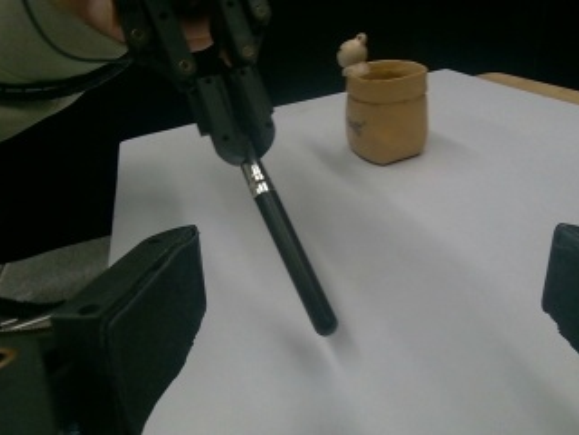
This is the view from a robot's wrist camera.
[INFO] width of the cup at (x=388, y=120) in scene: 0.07 meters
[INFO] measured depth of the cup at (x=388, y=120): 0.34 meters
